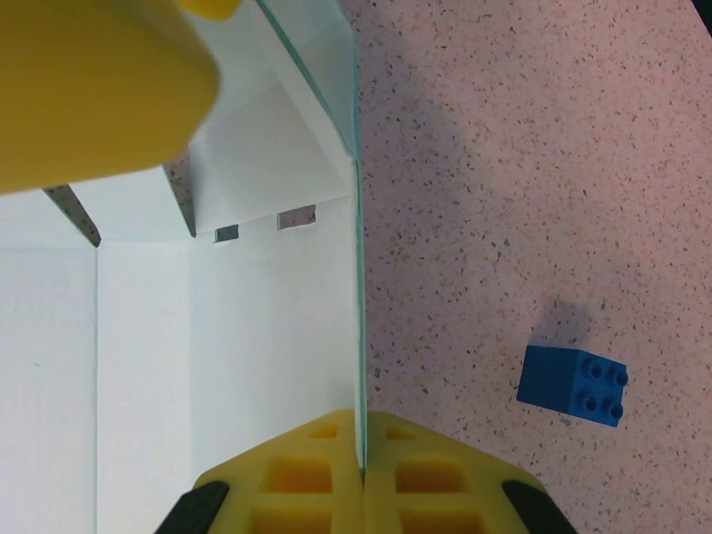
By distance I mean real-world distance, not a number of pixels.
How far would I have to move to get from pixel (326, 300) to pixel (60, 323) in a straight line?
About 12.9 cm apart.
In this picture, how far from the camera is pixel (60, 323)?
Depth: 17.6 cm.
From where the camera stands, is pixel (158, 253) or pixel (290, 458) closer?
Pixel (290, 458) is in front.
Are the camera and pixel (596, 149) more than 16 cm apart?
yes
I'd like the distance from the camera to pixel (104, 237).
Roughly 18.1 cm.
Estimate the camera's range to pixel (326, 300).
11.6 cm.
